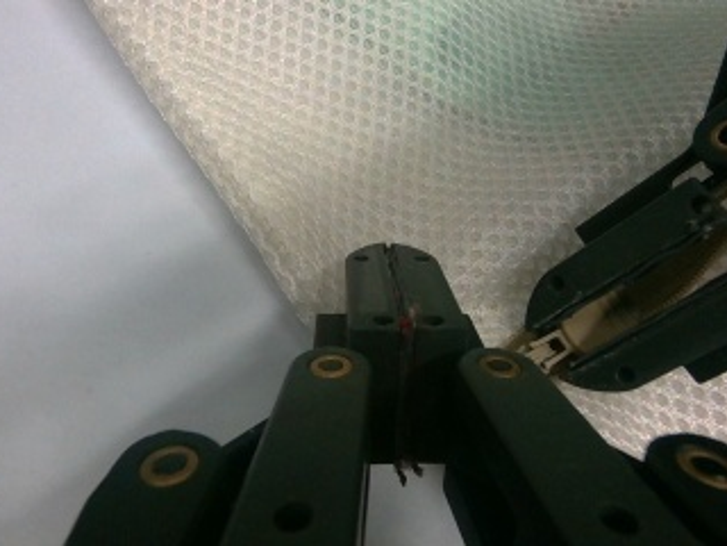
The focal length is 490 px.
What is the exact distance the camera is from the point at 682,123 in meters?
0.135

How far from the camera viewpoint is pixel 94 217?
0.112 metres

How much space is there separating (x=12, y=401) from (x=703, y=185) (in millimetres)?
137

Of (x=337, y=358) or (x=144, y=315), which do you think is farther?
(x=144, y=315)

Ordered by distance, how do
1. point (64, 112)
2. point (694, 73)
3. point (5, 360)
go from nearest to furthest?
point (5, 360) → point (64, 112) → point (694, 73)

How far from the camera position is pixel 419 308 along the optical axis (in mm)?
79

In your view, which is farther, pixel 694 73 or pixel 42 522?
pixel 694 73

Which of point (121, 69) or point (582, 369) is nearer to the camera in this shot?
point (582, 369)

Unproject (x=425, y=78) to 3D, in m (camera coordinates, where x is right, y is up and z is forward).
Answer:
(0.017, 0.052, 0.133)

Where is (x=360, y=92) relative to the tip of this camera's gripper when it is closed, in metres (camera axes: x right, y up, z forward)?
(-0.006, 0.051, 0.021)

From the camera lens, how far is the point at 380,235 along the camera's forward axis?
108 mm

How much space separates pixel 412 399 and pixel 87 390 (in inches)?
2.67

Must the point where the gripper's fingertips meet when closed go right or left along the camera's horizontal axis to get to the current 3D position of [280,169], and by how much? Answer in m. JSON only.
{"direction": "left", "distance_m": 0.025}

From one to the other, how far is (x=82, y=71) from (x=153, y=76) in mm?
22

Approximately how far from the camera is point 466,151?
0.134 metres

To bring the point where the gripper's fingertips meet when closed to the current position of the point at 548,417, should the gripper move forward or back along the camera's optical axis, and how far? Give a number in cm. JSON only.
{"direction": "back", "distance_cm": 5.2}

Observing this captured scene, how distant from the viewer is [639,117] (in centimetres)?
13.8

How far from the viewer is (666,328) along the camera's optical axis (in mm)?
94

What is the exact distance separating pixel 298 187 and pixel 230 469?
0.066 m

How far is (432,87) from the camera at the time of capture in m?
0.133

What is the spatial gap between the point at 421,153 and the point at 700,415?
0.086 m

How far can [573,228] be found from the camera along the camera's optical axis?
112 mm

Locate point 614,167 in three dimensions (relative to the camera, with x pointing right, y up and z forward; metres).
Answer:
(0.065, 0.027, 0.131)

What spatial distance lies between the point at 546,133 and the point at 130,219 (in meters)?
0.111

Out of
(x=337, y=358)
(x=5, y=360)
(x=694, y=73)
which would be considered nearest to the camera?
(x=337, y=358)

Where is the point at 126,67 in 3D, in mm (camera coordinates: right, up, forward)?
(-64, 55, 129)

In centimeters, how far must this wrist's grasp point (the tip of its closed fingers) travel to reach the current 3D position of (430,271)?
2.2
